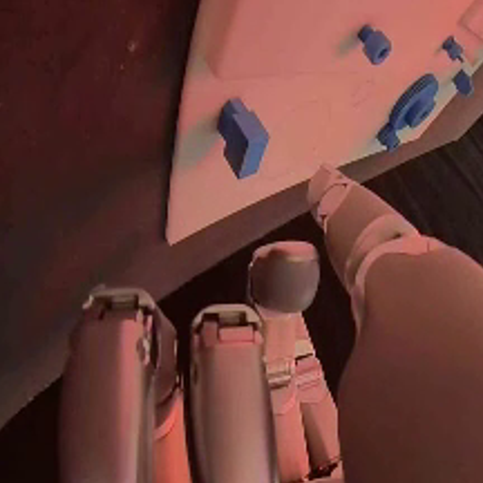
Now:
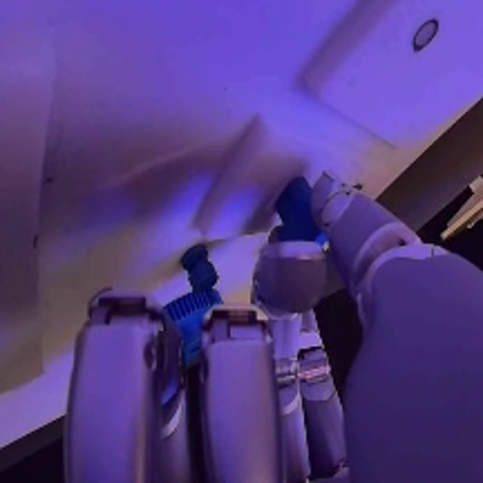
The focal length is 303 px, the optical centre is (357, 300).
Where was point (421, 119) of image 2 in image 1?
out of view
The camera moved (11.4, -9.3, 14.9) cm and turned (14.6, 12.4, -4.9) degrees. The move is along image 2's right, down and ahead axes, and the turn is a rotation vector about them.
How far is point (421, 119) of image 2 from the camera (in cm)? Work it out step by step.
Same point in image 1: out of view, so can't triangulate
Depth by eye ≈ 16.5 cm
